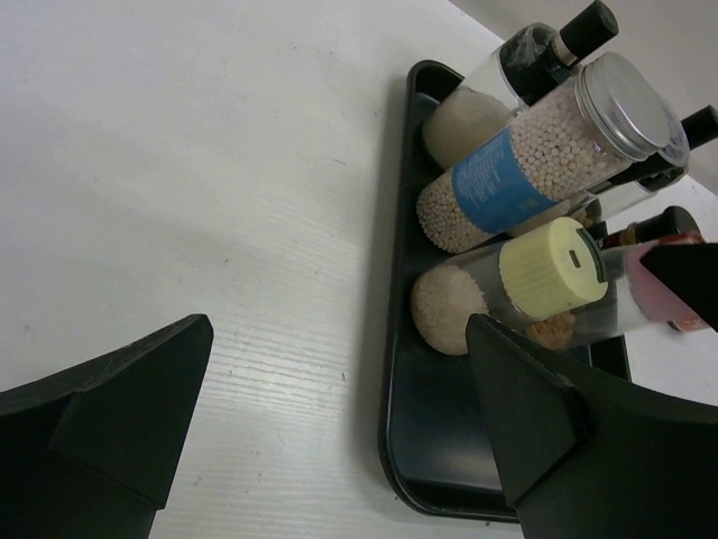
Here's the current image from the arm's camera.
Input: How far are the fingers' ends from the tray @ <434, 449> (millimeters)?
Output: 159
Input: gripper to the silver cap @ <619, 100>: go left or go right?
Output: right
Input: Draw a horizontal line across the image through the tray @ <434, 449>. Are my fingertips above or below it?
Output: above
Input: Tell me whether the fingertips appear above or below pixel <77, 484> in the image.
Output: above
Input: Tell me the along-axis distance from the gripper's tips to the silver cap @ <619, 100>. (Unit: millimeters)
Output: 115
